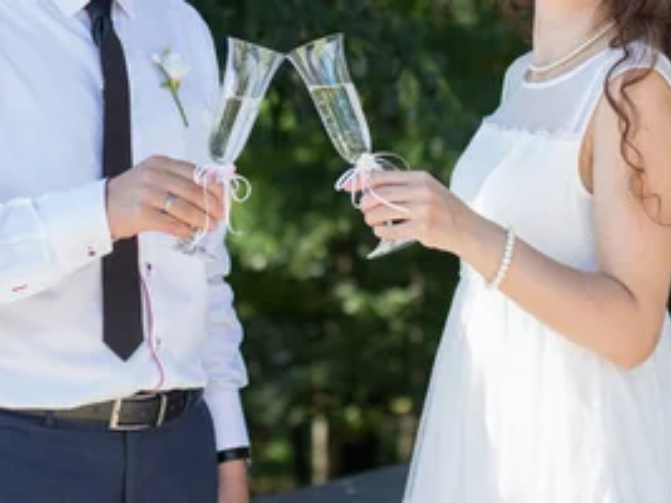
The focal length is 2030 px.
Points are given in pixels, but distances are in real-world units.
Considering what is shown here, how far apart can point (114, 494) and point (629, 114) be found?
0.78 metres

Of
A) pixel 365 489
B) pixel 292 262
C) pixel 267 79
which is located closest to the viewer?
pixel 267 79

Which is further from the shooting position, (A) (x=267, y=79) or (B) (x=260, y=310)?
(B) (x=260, y=310)

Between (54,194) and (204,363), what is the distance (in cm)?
47

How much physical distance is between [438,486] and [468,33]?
23.8 feet

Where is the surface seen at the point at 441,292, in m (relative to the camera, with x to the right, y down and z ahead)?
(0.66, 0.26, 12.69)

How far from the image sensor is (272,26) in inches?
236

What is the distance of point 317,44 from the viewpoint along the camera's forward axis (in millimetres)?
2337

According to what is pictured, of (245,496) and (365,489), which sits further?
(365,489)

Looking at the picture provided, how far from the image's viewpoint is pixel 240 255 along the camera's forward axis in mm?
12489

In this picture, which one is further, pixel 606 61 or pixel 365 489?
pixel 365 489

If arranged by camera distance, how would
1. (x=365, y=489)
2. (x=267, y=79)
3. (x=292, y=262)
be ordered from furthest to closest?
(x=292, y=262), (x=365, y=489), (x=267, y=79)

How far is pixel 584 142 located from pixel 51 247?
72 cm

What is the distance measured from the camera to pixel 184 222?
2176 millimetres

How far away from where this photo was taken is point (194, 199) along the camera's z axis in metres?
2.18

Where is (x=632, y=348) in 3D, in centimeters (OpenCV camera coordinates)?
(37, 12, 255)

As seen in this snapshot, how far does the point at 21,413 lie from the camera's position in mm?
2399

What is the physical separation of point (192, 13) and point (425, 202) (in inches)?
24.4

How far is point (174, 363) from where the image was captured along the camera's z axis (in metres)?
2.51

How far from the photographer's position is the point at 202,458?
2558 mm

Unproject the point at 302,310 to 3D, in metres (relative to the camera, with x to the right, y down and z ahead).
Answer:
(-0.22, 0.39, 13.48)

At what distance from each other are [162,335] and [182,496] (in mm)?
198

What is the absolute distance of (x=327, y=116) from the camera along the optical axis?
232cm
